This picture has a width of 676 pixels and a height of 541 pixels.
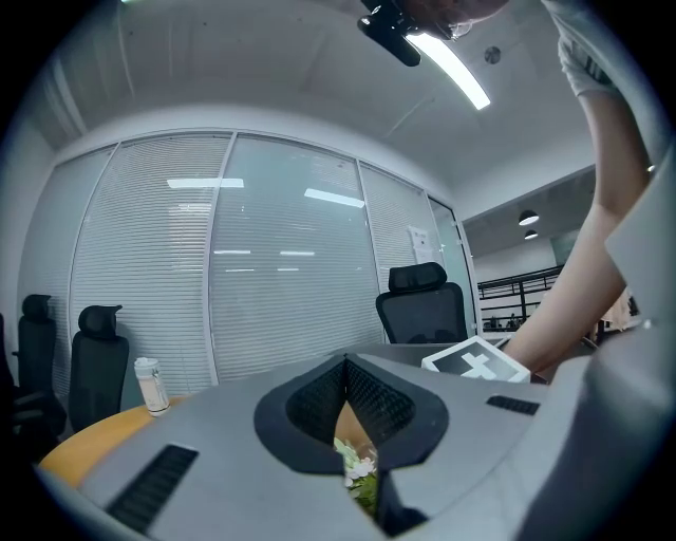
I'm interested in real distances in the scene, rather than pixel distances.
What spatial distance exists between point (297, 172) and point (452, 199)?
8.906 feet

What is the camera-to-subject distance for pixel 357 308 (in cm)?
102.8

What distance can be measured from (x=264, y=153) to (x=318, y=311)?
1177mm

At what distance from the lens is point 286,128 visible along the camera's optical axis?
1067mm

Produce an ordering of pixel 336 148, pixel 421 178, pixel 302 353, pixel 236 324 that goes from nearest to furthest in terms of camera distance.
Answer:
1. pixel 236 324
2. pixel 302 353
3. pixel 336 148
4. pixel 421 178

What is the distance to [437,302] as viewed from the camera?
803 mm

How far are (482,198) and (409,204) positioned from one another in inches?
66.17

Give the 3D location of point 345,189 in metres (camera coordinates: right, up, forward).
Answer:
(0.043, 0.671, 1.201)

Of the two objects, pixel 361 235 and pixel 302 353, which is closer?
pixel 302 353

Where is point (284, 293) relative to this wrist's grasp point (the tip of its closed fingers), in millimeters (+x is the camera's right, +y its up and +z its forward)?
(-315, -61, 732)

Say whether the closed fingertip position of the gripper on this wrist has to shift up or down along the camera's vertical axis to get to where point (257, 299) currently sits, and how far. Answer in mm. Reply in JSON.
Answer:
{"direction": "down", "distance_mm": 89}

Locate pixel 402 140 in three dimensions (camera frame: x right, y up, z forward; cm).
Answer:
(95.1, 202.6, 192.3)

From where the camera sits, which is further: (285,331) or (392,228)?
(392,228)

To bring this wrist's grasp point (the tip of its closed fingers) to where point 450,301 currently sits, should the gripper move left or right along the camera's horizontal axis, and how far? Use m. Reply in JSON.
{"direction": "right", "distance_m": 0.613}

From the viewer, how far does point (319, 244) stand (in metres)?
0.996

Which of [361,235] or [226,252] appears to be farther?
[361,235]

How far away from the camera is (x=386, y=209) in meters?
1.373

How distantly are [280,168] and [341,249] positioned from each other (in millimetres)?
738

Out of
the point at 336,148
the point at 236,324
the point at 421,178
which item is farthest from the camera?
the point at 421,178

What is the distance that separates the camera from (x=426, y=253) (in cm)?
152.6

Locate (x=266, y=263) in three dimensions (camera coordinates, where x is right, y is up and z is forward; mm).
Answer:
(-406, 48, 827)

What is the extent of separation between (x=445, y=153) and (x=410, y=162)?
122.9 centimetres

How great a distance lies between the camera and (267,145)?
0.964 meters

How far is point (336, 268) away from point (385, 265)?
426 millimetres

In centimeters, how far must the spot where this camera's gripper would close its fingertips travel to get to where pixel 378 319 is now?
105.1

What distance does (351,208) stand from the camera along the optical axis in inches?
46.46

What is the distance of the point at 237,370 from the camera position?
2.107 ft
